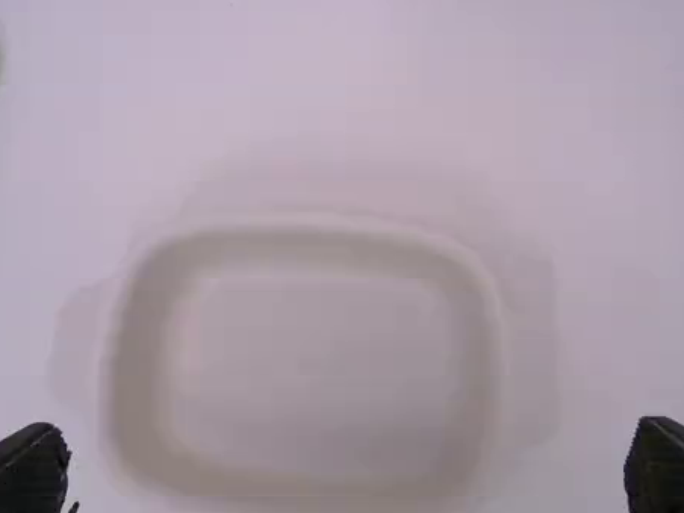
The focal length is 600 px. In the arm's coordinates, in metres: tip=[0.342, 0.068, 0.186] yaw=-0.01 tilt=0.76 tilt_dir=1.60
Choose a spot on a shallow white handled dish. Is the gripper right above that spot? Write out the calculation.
Shallow white handled dish: pixel (149, 320)
Going straight down, the gripper lands at: (367, 433)
Error right in the image ≈ -0.113 m
Error up in the image ≈ 0.057 m
Image right, in the arm's axes = (cos(yaw), sin(yaw)) = (cos(-0.01), sin(-0.01)) = (1.000, -0.010)
Image up, in the arm's axes = (-sin(yaw), cos(yaw)) = (0.010, 1.000)
Move = error right × image right + error up × image up = -0.113 × (1.000, -0.010) + 0.057 × (0.010, 1.000) = (-0.112, 0.058) m
Target = tip + move = (0.342, 0.068) + (-0.112, 0.058) = (0.230, 0.126) m
Distance to move = √((-0.112)² + 0.058²) = 0.126 m
Lined up (within 0.02 m)? 0.126 ≥ 0.02, so no
